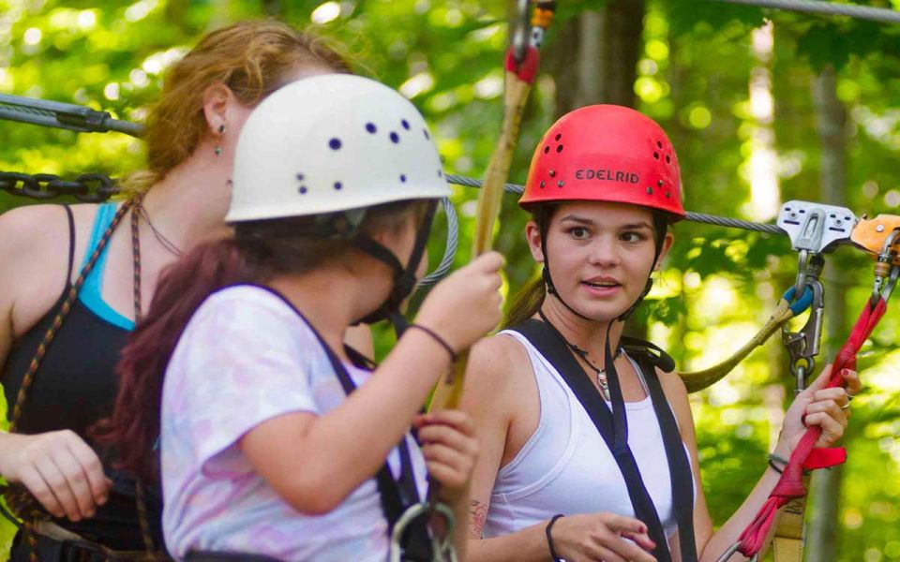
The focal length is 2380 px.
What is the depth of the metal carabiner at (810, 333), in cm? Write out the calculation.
Edges: (814, 252), (794, 392)
Actual size ≈ 37.7 cm
Apparent size = √((814 − 794)² + (392 − 252)²) = 141 px
Distance from the camera = focal length × actual size ÷ apparent size = 2380 × 37.7 ÷ 141 = 636.4 cm
